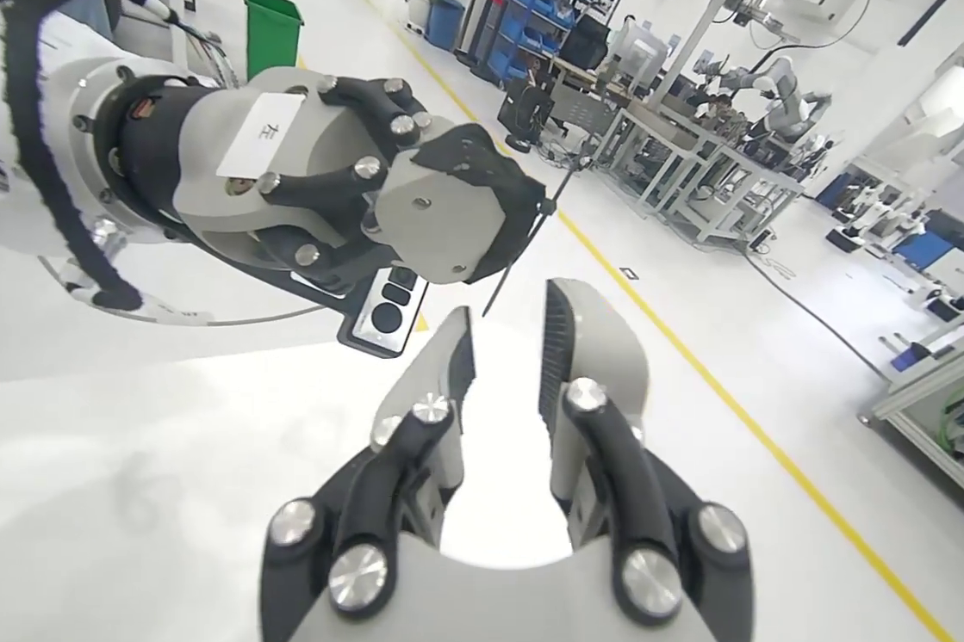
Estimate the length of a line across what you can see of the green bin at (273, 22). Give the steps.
Physical span ~ 24.7 cm
Edges: (247, 31), (300, 28)
Span in the image = sqrt((300 - 247)**2 + (31 - 28)**2) = 53 px
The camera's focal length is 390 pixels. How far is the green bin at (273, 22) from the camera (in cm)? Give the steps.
Depth = focal length * physical span / span in the image = 390 * 24.7 / 53 = 181.8 cm
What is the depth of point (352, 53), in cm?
321.1
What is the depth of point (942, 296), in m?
4.975
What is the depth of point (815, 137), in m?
3.524
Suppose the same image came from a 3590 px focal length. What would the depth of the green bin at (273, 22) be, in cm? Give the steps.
Depth = focal length * physical span / span in the image = 3590 * 24.7 / 53 = 1673.1 cm
